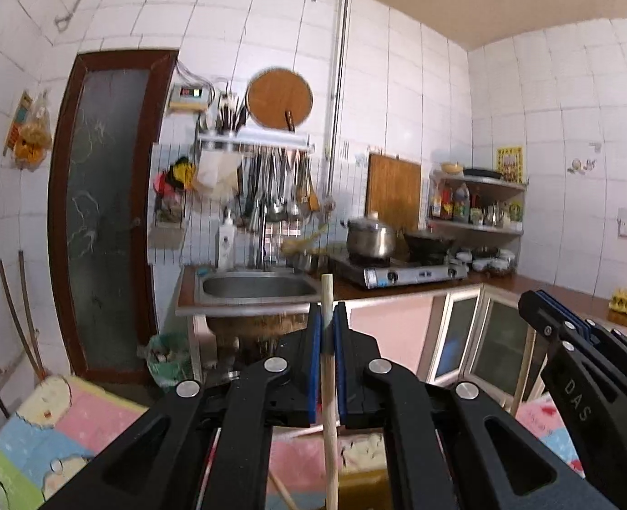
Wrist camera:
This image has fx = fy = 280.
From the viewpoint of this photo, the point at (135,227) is 1.20 m away.
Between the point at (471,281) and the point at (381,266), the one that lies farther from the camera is the point at (471,281).
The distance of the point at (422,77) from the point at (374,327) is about 1.79 m.
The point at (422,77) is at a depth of 1.68 m.
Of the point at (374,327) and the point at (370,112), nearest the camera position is the point at (374,327).
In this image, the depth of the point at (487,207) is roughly 1.66 m.
